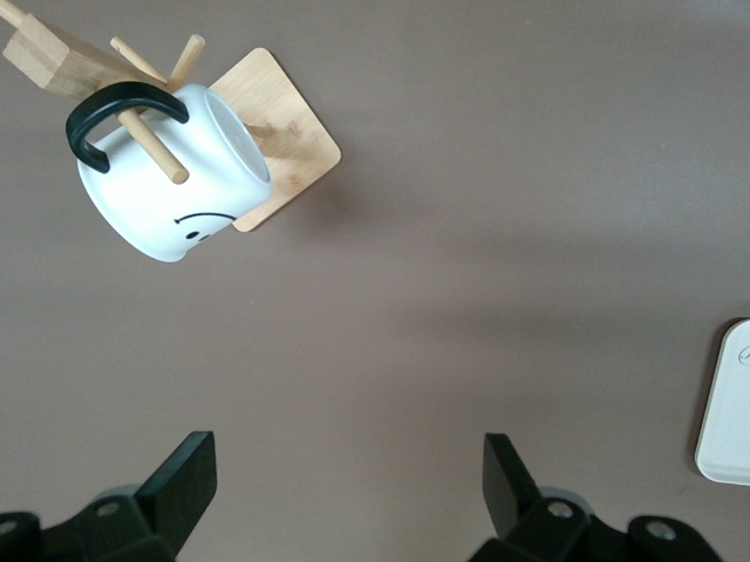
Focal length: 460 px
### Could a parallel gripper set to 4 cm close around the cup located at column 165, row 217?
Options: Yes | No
No

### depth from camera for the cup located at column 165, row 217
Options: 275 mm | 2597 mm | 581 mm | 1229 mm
275 mm

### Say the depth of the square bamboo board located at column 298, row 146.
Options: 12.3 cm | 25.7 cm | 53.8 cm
53.8 cm

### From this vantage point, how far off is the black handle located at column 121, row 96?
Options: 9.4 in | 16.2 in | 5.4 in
9.4 in

